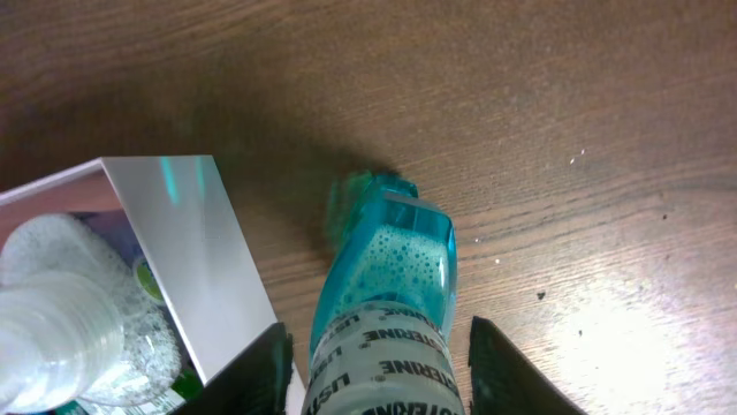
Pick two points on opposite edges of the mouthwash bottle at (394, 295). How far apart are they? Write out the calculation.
Real span ≈ 3.9 cm
Edge pixels: (320, 295), (454, 295)
Apparent span = 454 - 320 = 134 px
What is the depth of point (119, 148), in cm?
23.1
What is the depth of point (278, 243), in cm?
23.6
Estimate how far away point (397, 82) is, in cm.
22.0
